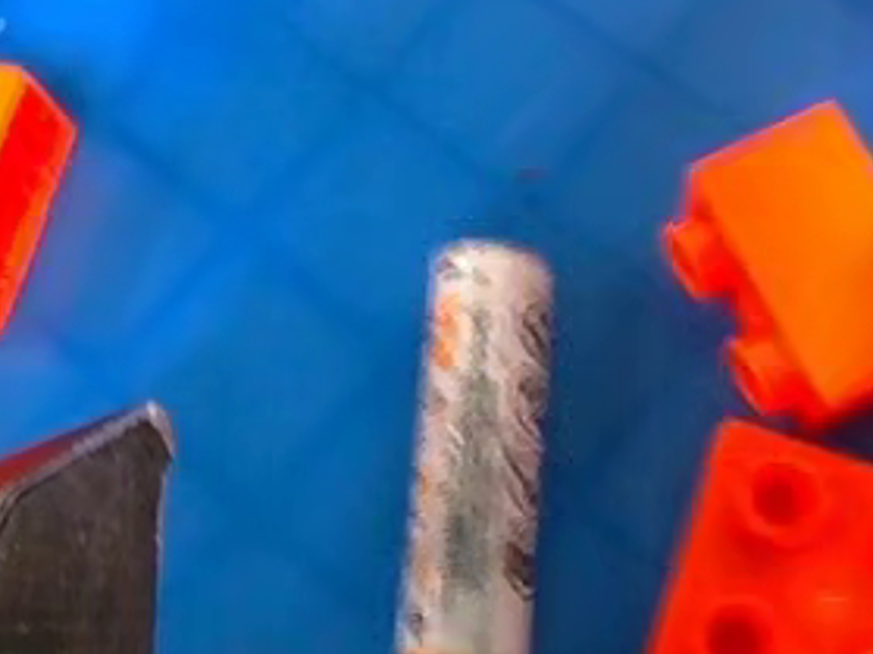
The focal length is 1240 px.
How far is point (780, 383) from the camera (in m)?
0.13
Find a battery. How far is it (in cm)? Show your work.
Pixel: (483, 395)
Edge pixels: (416, 459), (538, 469)
Apparent span = √((538 - 416)² + (469 - 459)²) = 122 px
True span ≈ 1.3 cm
Distance from the camera = focal length · true span / apparent span = 1240 · 1.3 / 122 = 13.2 cm
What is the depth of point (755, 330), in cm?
13.5
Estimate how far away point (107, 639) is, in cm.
8.9
